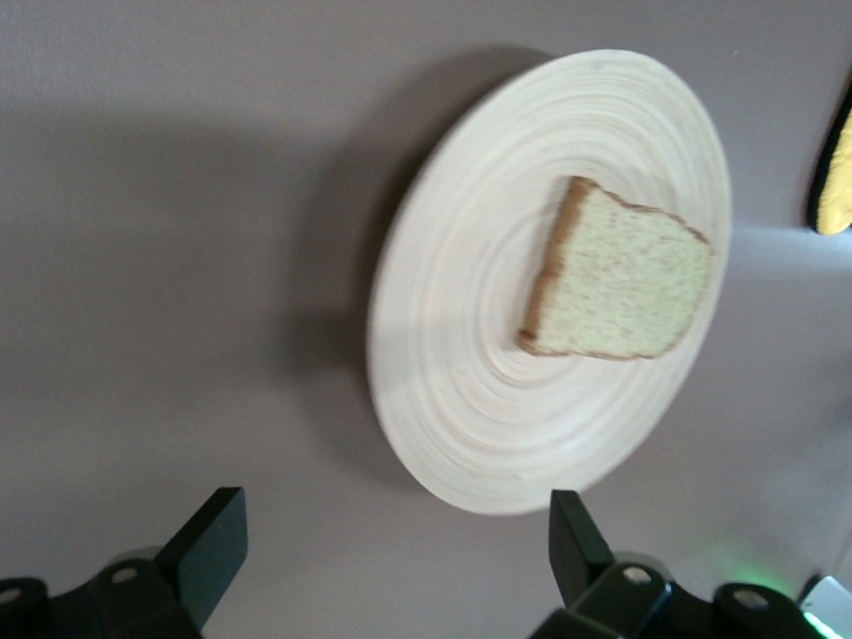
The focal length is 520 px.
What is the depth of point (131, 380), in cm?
24.4
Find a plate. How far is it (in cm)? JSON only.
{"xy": [495, 425], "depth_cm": 35.8}
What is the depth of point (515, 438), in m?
0.371
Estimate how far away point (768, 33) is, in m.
0.420
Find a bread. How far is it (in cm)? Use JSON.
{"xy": [619, 286], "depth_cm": 35.6}
